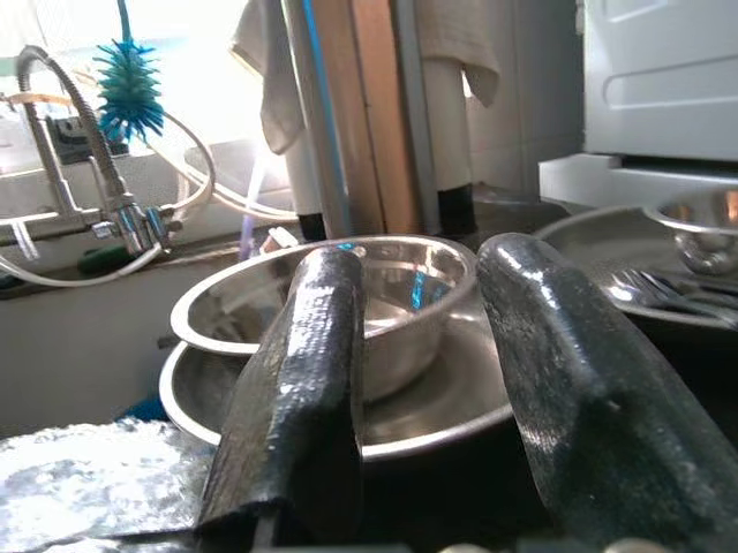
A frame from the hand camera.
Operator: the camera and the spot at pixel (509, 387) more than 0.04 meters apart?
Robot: yes
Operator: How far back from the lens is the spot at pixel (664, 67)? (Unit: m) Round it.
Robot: about 0.39 meters
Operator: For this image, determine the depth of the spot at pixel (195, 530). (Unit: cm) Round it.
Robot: about 6 centimeters
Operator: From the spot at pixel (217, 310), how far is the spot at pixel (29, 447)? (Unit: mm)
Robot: about 93 millimeters
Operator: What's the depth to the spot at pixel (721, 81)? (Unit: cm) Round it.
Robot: about 35 centimeters
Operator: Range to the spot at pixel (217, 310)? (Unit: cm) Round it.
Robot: about 24 centimeters
